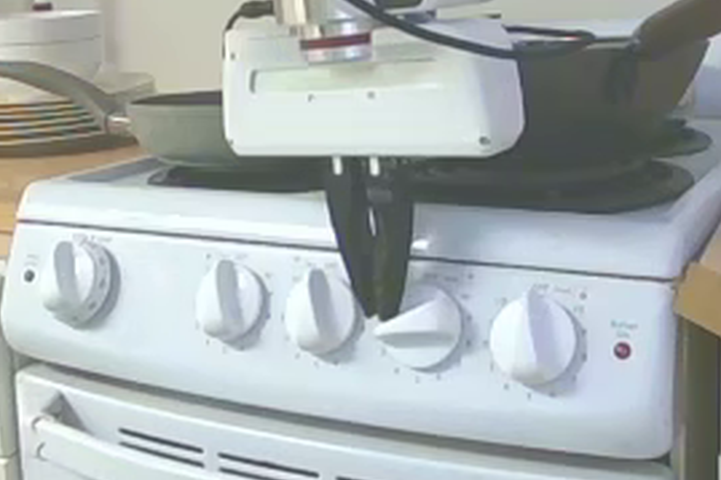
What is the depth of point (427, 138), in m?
0.577
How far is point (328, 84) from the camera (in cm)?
62.0
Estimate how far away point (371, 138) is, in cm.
60.2
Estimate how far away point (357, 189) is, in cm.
62.6
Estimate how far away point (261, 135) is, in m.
0.656
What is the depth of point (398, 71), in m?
0.587
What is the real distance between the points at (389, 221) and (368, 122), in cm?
6.0
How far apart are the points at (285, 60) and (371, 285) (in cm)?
14.3
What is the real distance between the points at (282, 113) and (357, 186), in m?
0.064
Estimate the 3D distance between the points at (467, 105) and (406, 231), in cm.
10.7
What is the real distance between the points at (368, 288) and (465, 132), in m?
0.126
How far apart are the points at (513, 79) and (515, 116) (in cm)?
2.0
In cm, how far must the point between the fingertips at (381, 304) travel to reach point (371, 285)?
1.5
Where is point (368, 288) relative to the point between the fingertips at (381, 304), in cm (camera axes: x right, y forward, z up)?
-0.8, -0.7, 1.1
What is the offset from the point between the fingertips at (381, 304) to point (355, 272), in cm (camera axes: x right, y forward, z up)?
-1.6, -0.4, 2.0
